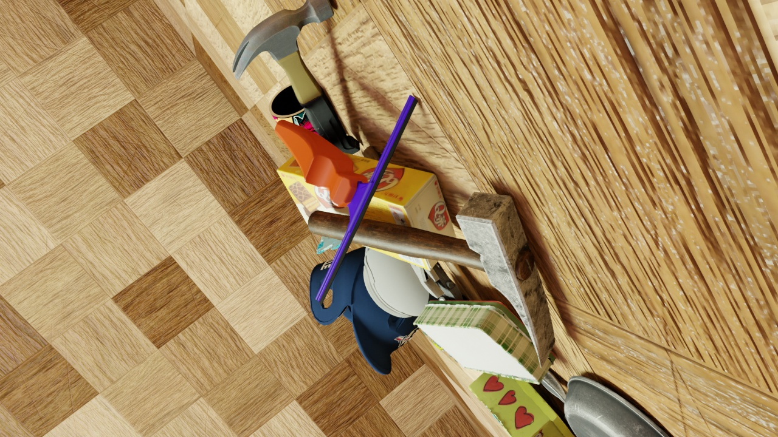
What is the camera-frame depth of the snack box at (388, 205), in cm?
71.3
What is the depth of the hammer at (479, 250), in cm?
62.7
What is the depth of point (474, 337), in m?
0.737
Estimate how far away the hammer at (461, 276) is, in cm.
80.2
